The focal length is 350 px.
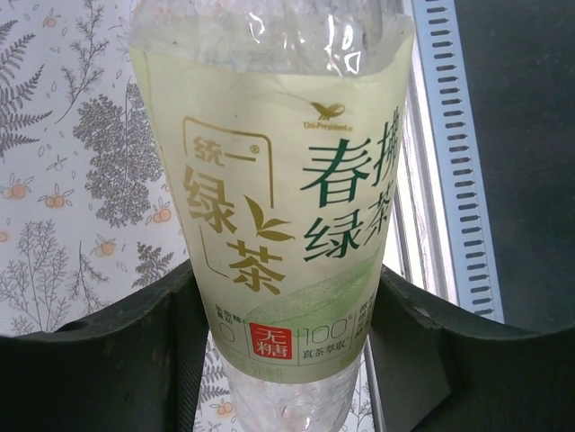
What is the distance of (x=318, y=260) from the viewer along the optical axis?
8.0 cm

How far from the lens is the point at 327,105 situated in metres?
0.059

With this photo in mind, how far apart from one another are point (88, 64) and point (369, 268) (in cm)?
33.9

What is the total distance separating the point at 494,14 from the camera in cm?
33.3

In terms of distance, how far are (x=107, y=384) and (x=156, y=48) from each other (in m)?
0.061

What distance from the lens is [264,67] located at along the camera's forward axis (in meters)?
0.060

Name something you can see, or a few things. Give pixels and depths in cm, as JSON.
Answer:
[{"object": "yellow-labelled bottle", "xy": [269, 180], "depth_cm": 6.6}]

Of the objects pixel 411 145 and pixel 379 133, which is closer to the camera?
pixel 379 133

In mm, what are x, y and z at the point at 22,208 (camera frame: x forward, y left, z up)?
(314, 236, 8)

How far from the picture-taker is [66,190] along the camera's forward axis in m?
0.315

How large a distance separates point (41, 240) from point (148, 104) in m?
0.312

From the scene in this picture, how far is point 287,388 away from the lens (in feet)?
0.386

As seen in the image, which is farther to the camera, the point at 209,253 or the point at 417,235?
the point at 417,235

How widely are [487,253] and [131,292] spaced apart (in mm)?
330

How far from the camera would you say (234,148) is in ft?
0.208

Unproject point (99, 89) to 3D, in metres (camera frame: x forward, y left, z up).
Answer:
(0.318, 0.169, 0.116)

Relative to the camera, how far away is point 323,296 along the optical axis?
0.088 meters

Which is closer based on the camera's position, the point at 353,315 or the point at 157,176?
the point at 353,315
